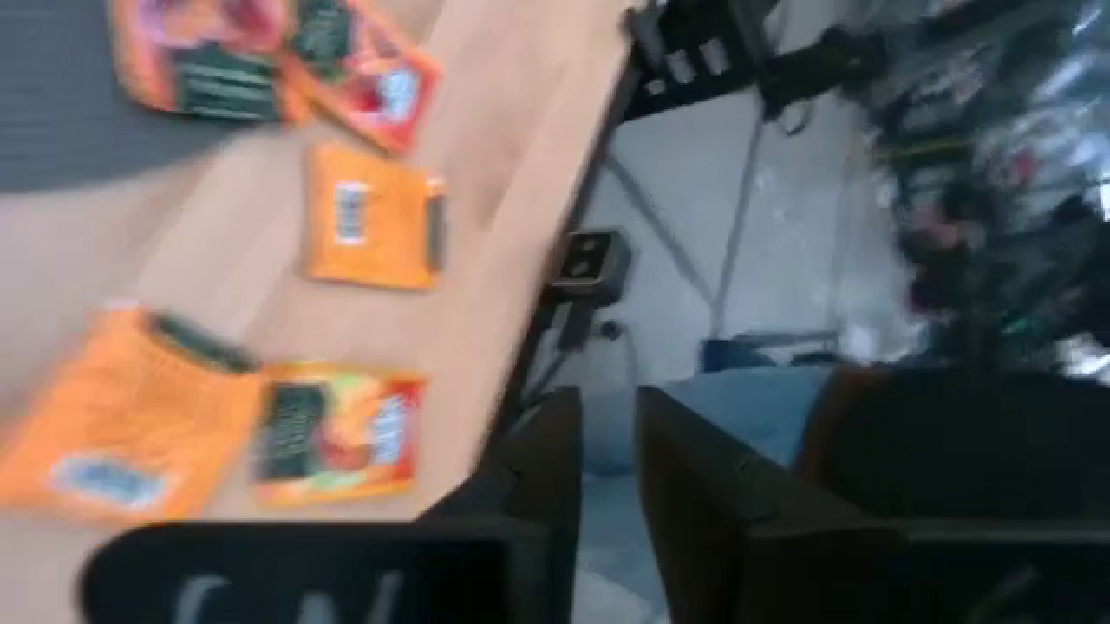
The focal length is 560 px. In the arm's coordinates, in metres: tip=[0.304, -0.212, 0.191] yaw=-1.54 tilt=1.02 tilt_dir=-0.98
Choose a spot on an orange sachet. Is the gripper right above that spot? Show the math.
Orange sachet: pixel (132, 434)
Where the gripper would land: (203, 400)
Offset right in the image ≈ -0.022 m
Offset up in the image ≈ -0.011 m
Image right, in the arm's axes = (cos(yaw), sin(yaw)) = (cos(-1.54), sin(-1.54)) = (0.031, -1.000)
Image up, in the arm's axes = (-sin(yaw), cos(yaw)) = (1.000, 0.031)
Move = offset right × image right + offset up × image up = -0.022 × (0.031, -1.000) + (-0.011) × (1.000, 0.031) = (-0.012, 0.022) m
Goal = tip + move = (0.304, -0.212) + (-0.012, 0.022) = (0.292, -0.190) m
Distance to move = √((-0.012)² + 0.022²) = 0.025 m
Lined up (within 0.02 m)? 0.025 ≥ 0.02, so no
